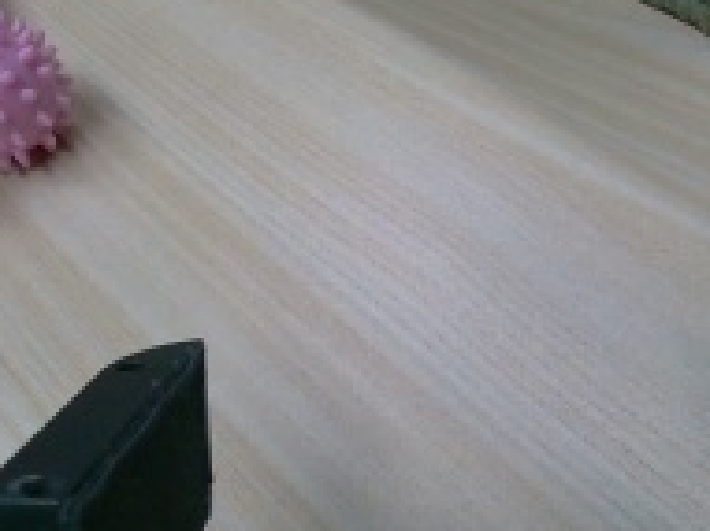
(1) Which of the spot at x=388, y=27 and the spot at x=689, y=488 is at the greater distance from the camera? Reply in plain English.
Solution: The spot at x=388, y=27 is further.
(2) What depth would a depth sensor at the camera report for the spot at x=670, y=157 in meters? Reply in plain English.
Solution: The spot at x=670, y=157 sits about 0.156 m away.
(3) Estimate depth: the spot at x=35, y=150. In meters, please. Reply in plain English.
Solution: Somewhere near 0.192 m.
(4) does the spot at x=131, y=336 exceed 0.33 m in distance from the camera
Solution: No.
